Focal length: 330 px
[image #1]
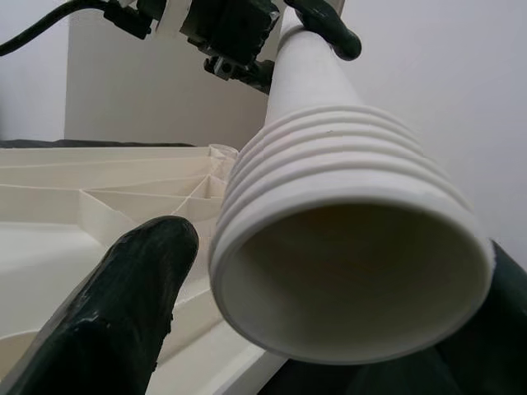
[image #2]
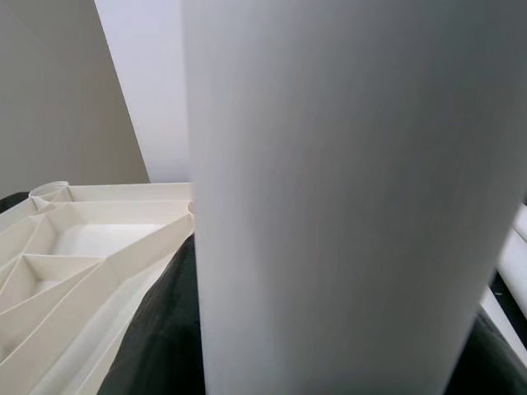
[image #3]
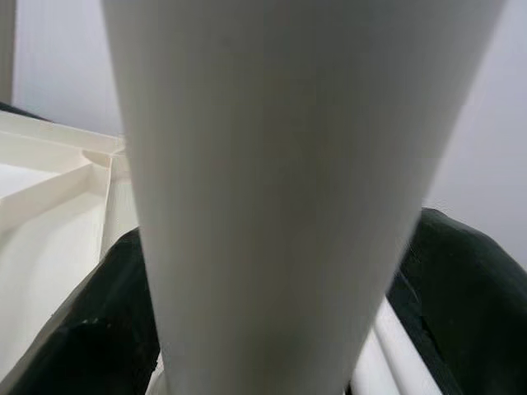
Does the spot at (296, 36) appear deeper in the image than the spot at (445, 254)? Nope
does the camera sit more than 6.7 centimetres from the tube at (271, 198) Nope
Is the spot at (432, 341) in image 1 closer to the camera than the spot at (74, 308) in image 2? Yep
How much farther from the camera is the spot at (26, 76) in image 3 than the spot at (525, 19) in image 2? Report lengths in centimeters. 42.3 centimetres
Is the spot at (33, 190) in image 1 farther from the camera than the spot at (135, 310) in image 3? Yep
